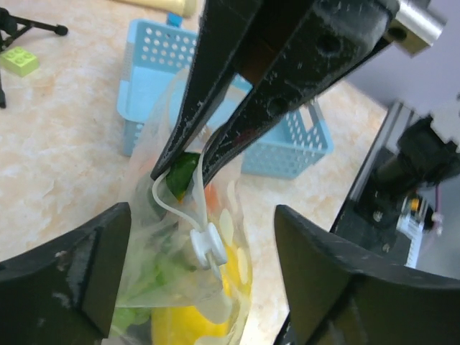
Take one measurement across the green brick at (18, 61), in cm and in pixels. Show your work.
Physical size ≈ 3.9 cm
Edges: (13, 73), (25, 49)
Apparent size = √((25 − 13)² + (73 − 49)²) = 27 px
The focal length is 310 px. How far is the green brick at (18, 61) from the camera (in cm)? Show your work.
Distance from the camera = focal length × physical size / apparent size = 310 × 3.9 / 27 = 44.8 cm
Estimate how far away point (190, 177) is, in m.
0.156
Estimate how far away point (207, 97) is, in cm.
13.4
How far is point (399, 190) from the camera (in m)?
0.500
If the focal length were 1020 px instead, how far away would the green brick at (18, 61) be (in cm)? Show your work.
Distance from the camera = focal length × physical size / apparent size = 1020 × 3.9 / 27 = 147.3 cm
